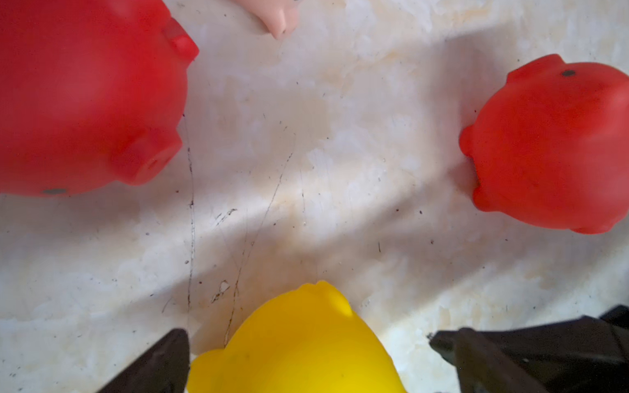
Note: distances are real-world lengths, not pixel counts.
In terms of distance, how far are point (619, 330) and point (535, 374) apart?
0.045m

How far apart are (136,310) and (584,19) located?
50.1 cm

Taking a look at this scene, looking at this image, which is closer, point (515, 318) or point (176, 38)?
point (176, 38)

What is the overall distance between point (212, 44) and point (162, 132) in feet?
0.301

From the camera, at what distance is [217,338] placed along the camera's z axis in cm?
19.0

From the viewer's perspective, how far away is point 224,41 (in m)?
0.185

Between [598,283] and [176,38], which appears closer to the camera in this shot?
[176,38]

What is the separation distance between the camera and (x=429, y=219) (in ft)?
0.788

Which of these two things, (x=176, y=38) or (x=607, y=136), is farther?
(x=607, y=136)

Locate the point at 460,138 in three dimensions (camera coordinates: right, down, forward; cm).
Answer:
(13.3, -4.9, 24.7)

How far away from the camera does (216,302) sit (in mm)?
189

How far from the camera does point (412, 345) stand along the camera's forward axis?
9.37 inches

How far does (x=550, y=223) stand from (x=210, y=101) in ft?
0.841

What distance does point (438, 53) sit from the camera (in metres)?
0.240

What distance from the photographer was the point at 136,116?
10.6 cm

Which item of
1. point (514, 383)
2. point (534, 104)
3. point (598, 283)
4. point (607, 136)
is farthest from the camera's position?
point (598, 283)

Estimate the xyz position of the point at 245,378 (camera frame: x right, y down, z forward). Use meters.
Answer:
(-0.030, 0.075, 0.125)

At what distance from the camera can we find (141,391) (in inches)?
2.91

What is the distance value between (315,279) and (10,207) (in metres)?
0.185

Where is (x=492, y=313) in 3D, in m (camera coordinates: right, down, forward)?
(0.171, 0.104, 0.265)

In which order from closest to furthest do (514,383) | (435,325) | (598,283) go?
(514,383) < (435,325) < (598,283)

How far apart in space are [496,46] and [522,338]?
0.245 m

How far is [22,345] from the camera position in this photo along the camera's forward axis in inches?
6.25
